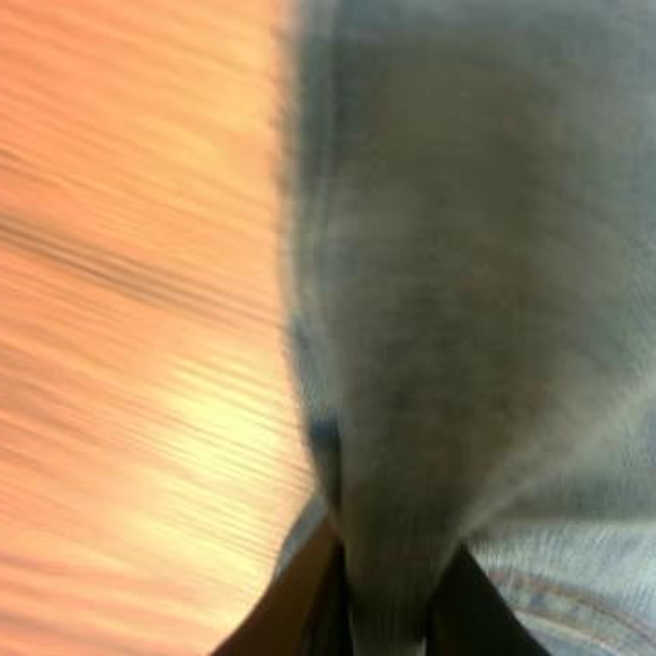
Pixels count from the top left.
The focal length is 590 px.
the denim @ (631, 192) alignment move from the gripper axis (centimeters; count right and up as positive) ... 5, 4
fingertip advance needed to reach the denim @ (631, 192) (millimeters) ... 55
